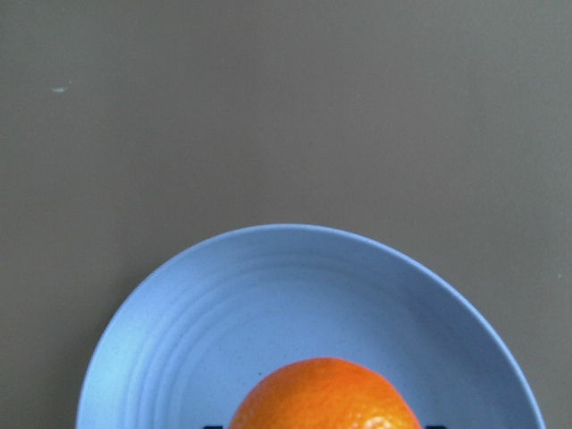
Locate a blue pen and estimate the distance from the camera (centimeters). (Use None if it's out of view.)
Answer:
None
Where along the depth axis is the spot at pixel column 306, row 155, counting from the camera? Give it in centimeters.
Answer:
Looks like 23.2 cm.
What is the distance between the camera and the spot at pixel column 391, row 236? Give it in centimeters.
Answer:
Close to 21.8 cm.
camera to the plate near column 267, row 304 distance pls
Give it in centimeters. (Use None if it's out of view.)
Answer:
The depth is 22.3 cm.
